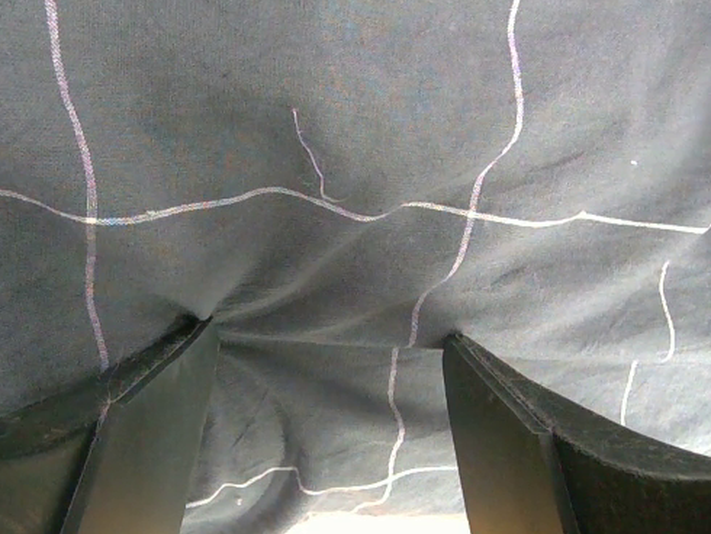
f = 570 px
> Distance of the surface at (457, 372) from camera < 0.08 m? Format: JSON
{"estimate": false}
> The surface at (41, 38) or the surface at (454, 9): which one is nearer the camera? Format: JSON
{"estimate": "surface at (41, 38)"}
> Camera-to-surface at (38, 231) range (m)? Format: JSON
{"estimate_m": 0.106}
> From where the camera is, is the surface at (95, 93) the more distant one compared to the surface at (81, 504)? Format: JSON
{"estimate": true}
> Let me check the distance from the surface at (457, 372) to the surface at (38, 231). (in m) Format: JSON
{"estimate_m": 0.094}
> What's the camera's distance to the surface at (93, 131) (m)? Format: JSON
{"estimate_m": 0.100}
